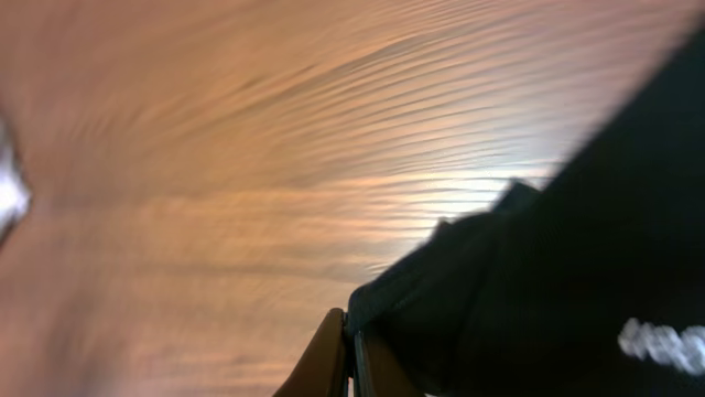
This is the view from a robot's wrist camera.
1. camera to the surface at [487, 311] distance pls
about 261 millimetres
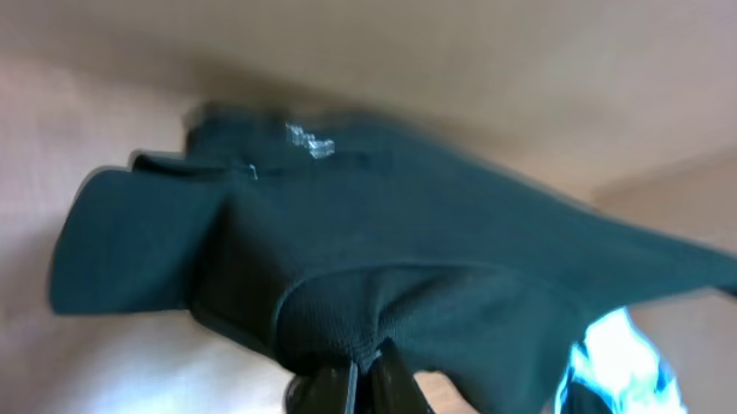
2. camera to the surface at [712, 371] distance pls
about 807 millimetres
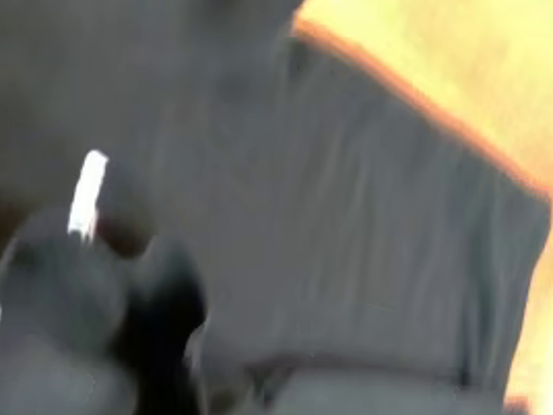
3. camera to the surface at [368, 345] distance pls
about 358 millimetres
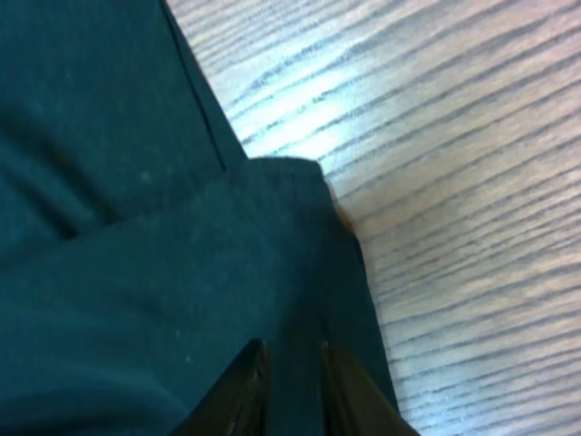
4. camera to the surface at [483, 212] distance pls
about 162 millimetres
